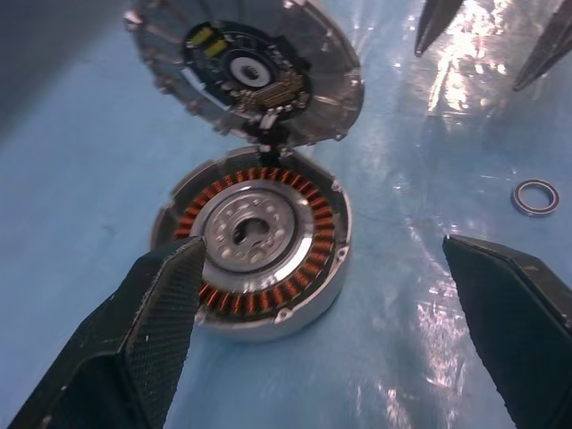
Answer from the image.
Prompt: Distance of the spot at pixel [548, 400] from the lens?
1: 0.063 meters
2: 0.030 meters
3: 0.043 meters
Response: 1

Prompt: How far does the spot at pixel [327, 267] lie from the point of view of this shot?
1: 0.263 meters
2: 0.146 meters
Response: 2

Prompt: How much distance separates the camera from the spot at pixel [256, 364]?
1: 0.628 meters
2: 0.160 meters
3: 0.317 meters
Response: 2

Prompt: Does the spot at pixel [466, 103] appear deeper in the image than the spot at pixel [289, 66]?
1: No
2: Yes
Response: 2

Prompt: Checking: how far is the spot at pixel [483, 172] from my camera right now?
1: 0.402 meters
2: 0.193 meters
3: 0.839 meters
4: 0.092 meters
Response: 2

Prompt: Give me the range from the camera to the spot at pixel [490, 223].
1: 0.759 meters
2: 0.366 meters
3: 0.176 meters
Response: 3

